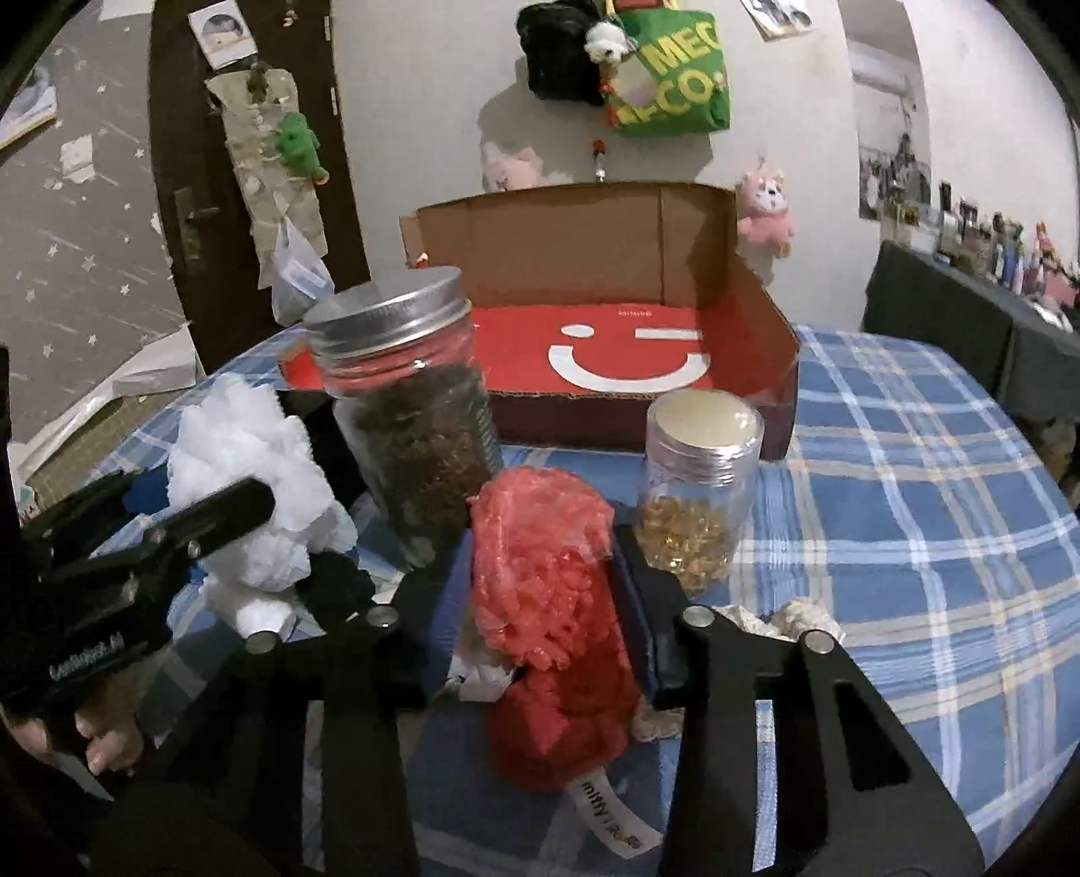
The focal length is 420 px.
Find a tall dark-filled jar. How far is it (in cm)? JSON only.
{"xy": [391, 342], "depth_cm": 11.0}
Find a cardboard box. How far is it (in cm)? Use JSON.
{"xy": [586, 251], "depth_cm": 41.8}
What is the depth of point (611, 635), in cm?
11.1
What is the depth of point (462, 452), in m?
0.141
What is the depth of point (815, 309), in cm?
106.8
